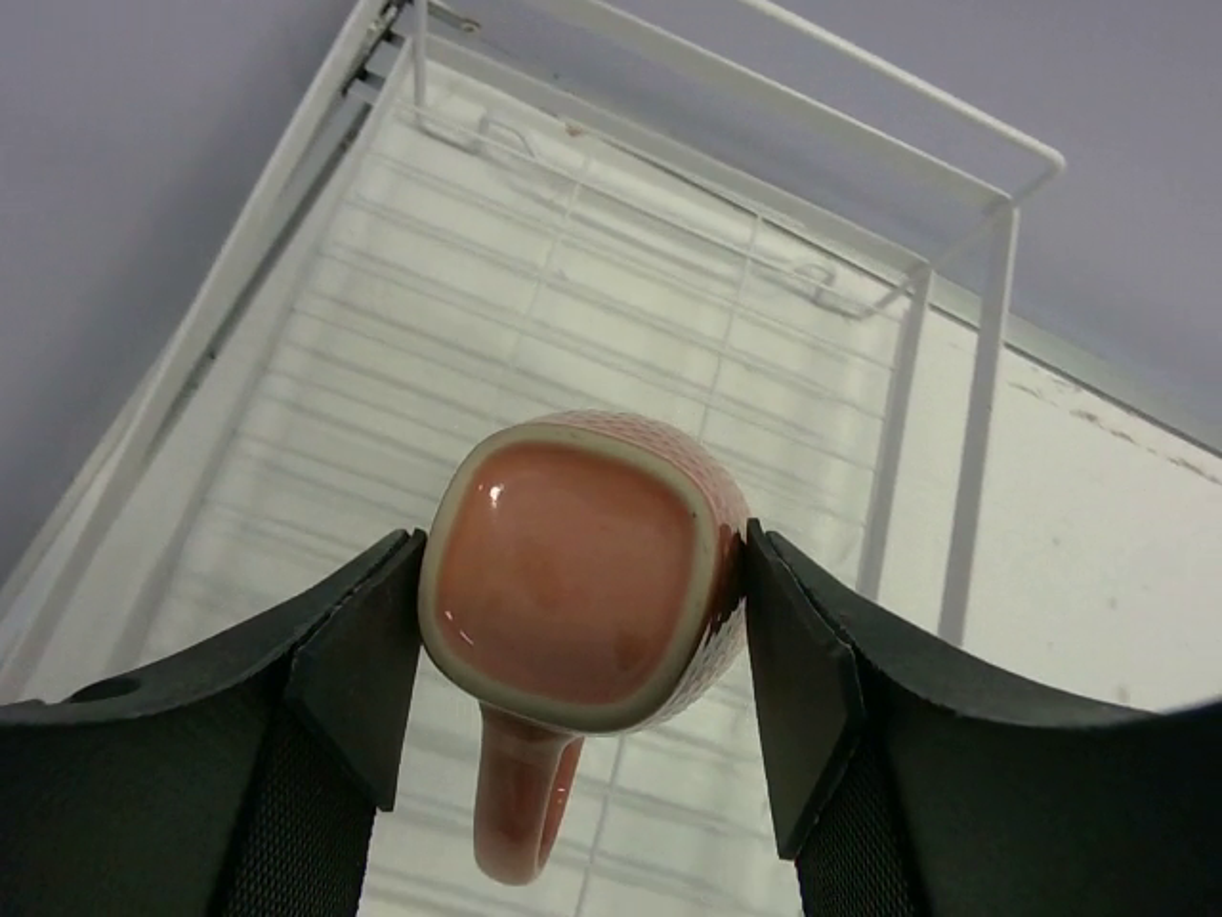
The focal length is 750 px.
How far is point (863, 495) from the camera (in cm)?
37.5
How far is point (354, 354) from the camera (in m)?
0.332
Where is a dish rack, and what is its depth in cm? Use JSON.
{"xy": [472, 249], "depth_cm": 35.9}
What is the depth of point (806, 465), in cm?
37.1
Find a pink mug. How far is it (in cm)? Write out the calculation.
Position in the image: (583, 597)
Edges: (436, 516), (659, 719)
Apparent size = sqrt((659 - 436)^2 + (719 - 516)^2) = 302 px
Real size: about 5.2 cm
Depth = focal length * real size / apparent size = 750 * 5.2 / 302 = 12.9 cm
